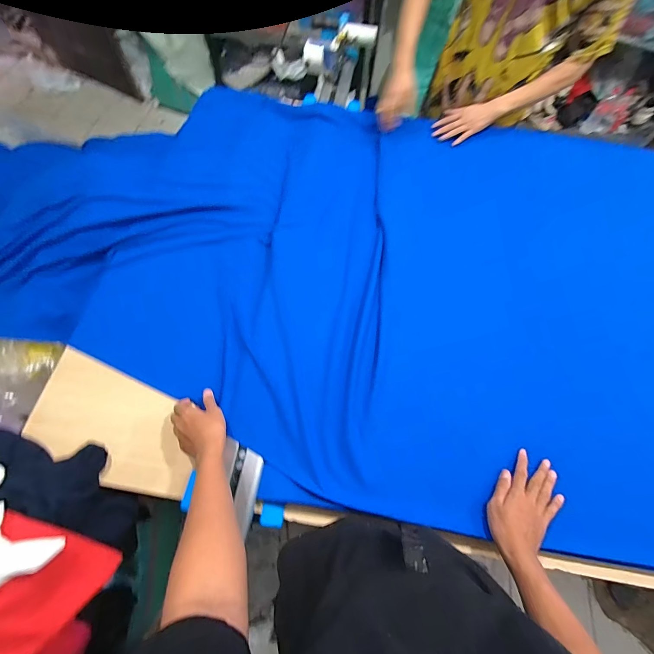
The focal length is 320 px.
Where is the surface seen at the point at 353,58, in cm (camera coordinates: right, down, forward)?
(9.1, -93.7, 111.6)

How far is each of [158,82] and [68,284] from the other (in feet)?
6.306

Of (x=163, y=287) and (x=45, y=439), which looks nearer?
(x=45, y=439)

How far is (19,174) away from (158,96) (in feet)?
4.356

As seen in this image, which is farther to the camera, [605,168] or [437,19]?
[437,19]

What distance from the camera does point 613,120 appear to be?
1.860 meters

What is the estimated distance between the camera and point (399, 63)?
36.49 inches

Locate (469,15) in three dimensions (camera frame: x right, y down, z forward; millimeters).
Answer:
(393, -859, 883)

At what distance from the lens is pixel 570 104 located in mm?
1862

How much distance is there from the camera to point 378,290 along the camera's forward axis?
0.763m

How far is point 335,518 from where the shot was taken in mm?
583

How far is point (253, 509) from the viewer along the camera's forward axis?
58.4cm

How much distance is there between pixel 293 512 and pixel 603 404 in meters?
0.966

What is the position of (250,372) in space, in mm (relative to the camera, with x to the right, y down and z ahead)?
(-161, 95, 675)

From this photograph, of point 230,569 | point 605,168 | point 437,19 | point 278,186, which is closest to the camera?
point 230,569

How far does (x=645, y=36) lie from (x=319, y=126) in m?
1.701

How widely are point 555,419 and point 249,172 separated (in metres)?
1.262

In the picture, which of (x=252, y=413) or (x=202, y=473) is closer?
(x=202, y=473)

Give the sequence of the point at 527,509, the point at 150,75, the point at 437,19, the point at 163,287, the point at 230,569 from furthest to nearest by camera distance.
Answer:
the point at 150,75
the point at 437,19
the point at 163,287
the point at 527,509
the point at 230,569

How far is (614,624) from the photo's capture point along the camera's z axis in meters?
1.123

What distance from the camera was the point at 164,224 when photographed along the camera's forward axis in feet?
2.866

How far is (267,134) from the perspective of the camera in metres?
1.038

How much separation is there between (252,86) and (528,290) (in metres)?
1.871
